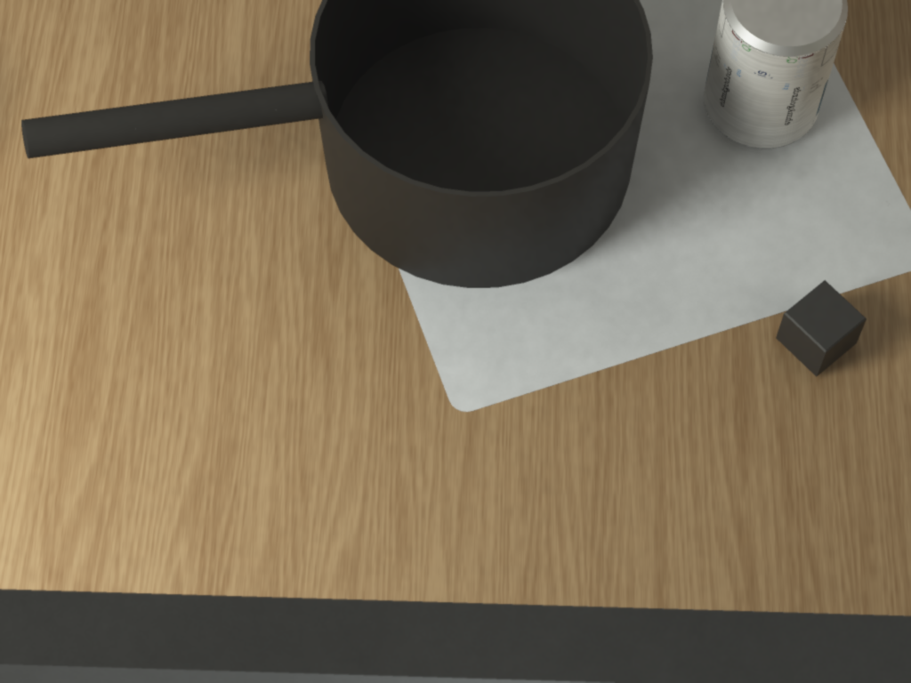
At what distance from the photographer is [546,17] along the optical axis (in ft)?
4.141

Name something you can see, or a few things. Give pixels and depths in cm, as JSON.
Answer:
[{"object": "pot", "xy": [442, 127], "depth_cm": 125.5}]

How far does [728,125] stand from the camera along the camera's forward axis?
4.074 feet

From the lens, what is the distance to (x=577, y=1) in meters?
1.229

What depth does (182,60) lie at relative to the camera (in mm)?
1283

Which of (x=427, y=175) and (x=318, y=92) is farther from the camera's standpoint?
(x=427, y=175)

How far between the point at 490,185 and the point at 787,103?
0.190 m

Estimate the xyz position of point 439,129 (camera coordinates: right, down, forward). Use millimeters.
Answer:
(-10, -135, 1255)

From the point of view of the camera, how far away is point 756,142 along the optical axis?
1.243 meters

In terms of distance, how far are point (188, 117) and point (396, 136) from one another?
0.180m

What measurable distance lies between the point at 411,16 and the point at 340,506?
328 mm

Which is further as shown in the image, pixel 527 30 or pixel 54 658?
pixel 527 30

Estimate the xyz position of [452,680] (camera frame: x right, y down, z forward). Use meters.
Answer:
(-0.001, 0.086, 0.500)

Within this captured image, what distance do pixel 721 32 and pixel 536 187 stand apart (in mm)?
172

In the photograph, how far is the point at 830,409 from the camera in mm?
1172

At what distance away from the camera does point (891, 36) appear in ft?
4.240

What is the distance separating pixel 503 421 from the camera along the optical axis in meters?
1.169

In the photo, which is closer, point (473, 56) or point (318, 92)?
point (318, 92)
